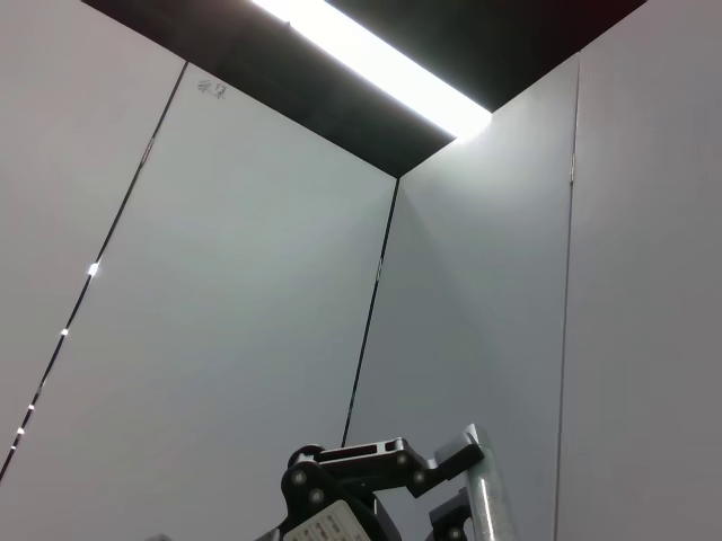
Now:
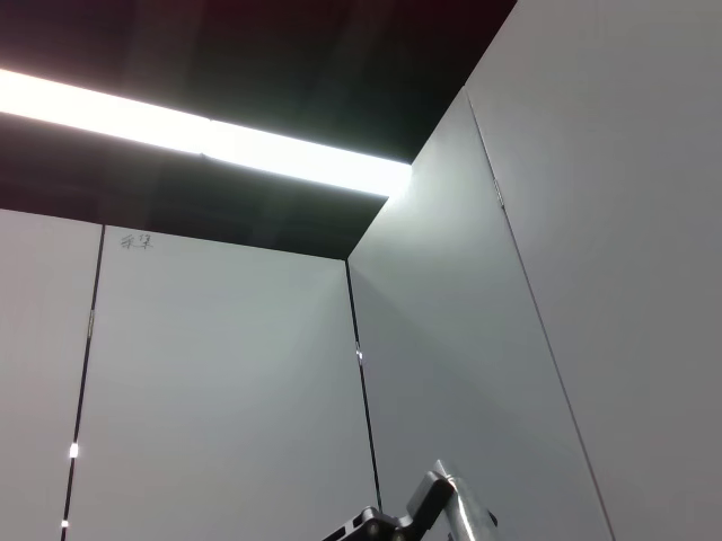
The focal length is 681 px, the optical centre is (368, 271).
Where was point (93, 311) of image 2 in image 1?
[153, 139]
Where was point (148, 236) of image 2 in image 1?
[224, 87]
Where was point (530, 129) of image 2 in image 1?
[629, 118]
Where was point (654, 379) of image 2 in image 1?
[653, 392]
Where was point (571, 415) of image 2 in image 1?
[560, 396]
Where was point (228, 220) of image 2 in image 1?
[291, 99]
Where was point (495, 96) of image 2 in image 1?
[607, 74]
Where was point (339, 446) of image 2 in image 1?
[331, 347]
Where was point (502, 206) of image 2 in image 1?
[571, 182]
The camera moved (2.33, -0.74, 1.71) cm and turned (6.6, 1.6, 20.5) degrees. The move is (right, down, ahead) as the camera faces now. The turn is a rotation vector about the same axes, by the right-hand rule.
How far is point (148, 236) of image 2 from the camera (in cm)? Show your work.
In image 1: (224, 87)
Lens distortion: small
Corrected for the turn = (224, 87) rotated by (-6.6, -1.6, -20.5) degrees = (166, 230)
Shift in x = 166 - 148 = 18 px
Pixels from centre = 166 - 368 = -202 px
Depth = (focal length * move right - pixels from centre * move ahead) / shift = (681 * 2.33 - (-202) * 1.71) / 18 = (1586.73 - (-345.42)) / 18 = 1932.15 / 18 = 107.3 cm
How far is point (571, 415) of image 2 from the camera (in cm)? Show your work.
In image 1: (560, 396)
Lens distortion: small
Corrected for the turn = (560, 396) rotated by (-6.6, -1.6, -20.5) degrees = (590, 402)
Shift in x = 590 - 571 = 19 px
Pixels from centre = 590 - 368 = 222 px
Depth = (focal length * move right - pixels from centre * move ahead) / shift = (681 * 2.33 - 222 * 1.71) / 19 = (1586.73 - 379.62) / 19 = 1207.11 / 19 = 63.5 cm
